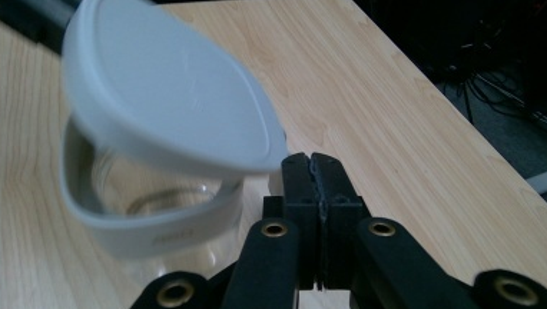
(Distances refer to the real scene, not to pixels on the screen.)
the spot at pixel 35,66 / the spot at pixel 182,203 distance	198 mm
the spot at pixel 46,83 / the spot at pixel 166,223 distance	240 mm
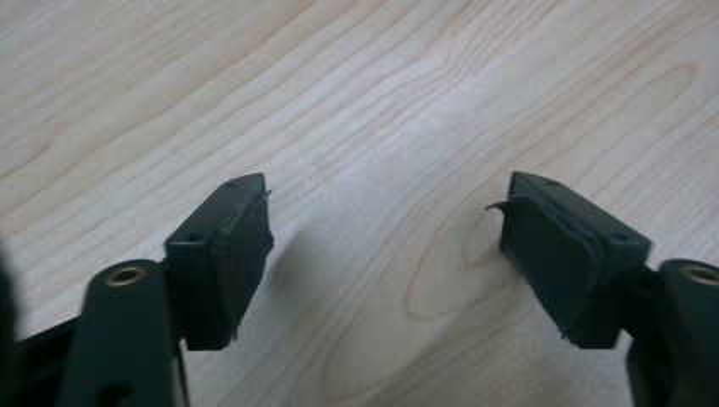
the spot at pixel 355,167 / the spot at pixel 161,212 distance	65 mm
the spot at pixel 638,301 / the spot at pixel 431,223 distance	57 mm
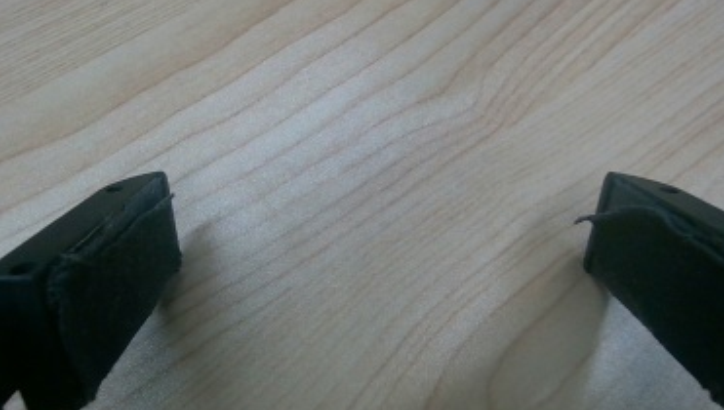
the spot at pixel 564,137 / the spot at pixel 484,291 distance	49 mm
the spot at pixel 707,309 / the spot at pixel 147,282 distance	89 mm
